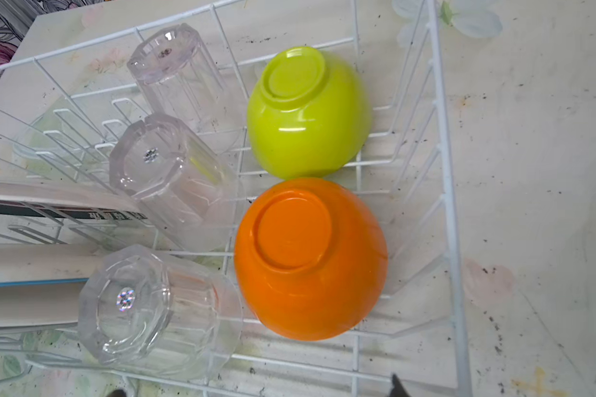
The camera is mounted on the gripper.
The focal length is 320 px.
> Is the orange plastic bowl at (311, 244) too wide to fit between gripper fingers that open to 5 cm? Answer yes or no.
Yes
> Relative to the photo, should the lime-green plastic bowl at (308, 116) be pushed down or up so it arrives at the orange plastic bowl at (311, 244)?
Down
